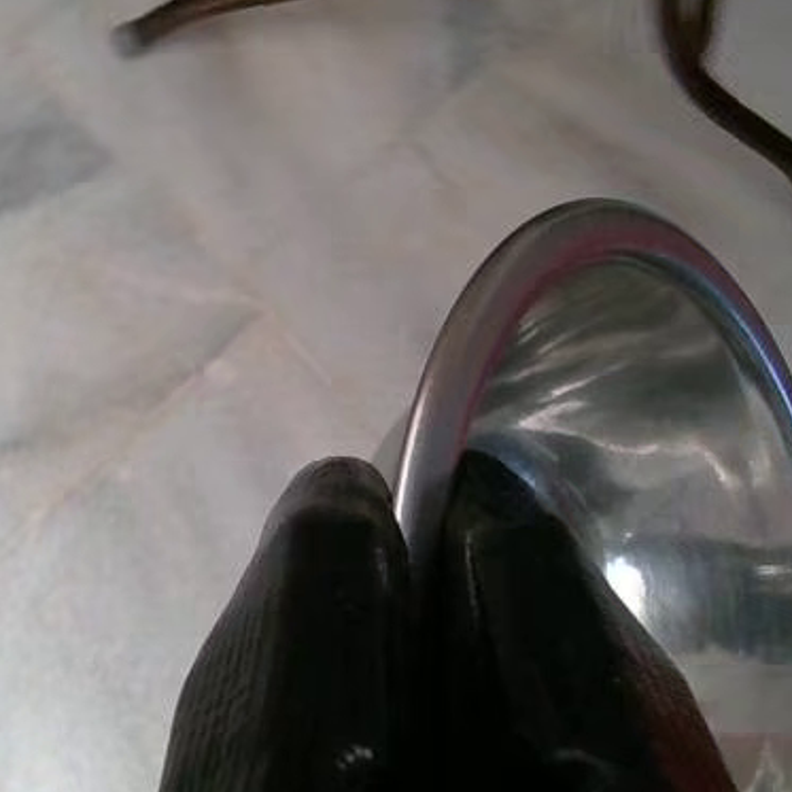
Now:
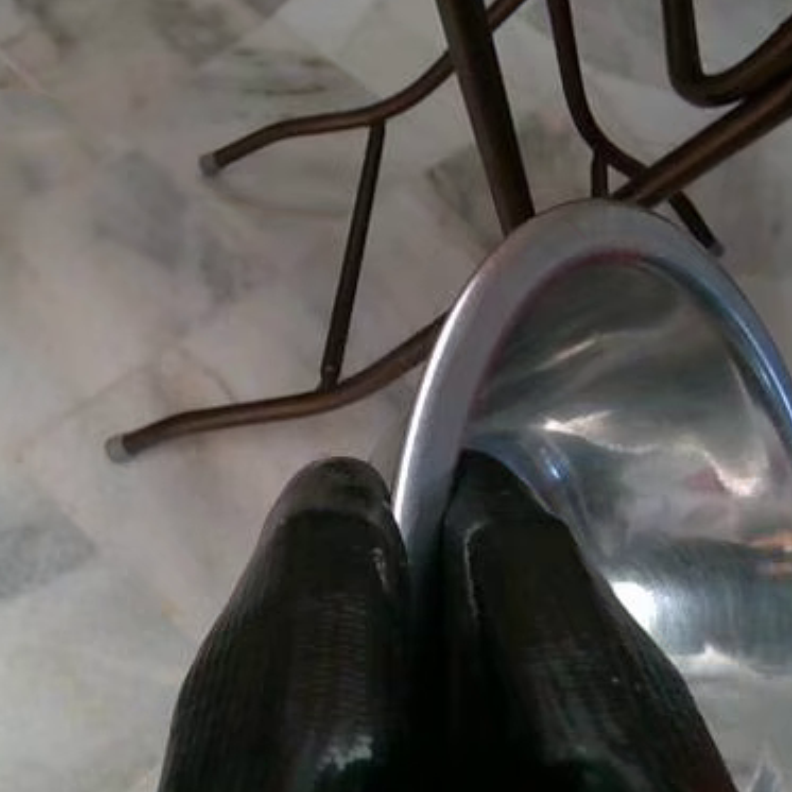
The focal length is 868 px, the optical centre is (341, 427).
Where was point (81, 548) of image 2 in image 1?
[94, 156]
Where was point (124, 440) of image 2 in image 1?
[134, 28]
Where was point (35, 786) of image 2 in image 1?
[66, 397]
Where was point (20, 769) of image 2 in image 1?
[50, 381]
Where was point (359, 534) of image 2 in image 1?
on the gripper
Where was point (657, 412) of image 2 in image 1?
moved
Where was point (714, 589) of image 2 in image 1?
moved
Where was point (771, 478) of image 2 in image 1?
moved
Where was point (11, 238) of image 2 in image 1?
out of view
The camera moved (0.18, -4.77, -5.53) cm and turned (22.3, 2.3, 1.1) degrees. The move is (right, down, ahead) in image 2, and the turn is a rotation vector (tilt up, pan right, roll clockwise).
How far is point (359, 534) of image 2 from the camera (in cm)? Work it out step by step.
In image 1: it moves with the camera, so can't triangulate
Estimated depth ≈ 7.0 cm
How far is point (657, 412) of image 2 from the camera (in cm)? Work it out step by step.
In image 1: it moved, so can't triangulate
Estimated depth ≈ 16.5 cm
